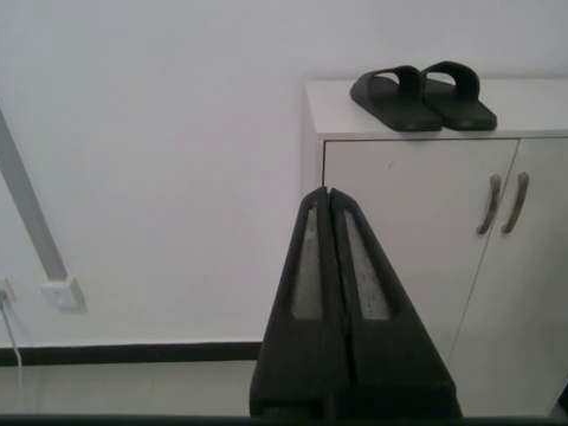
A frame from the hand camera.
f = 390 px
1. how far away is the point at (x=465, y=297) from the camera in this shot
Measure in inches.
Approximately 23.5 in.
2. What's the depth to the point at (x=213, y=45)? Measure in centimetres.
It's about 65.3 cm away.
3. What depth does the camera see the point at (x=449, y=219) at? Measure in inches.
The point at (x=449, y=219) sits about 20.2 in away.
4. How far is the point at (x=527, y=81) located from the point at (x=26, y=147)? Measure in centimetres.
approx 93.4 cm
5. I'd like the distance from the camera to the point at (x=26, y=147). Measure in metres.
Somewhere near 0.724 m.
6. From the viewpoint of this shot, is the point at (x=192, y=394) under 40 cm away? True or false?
False
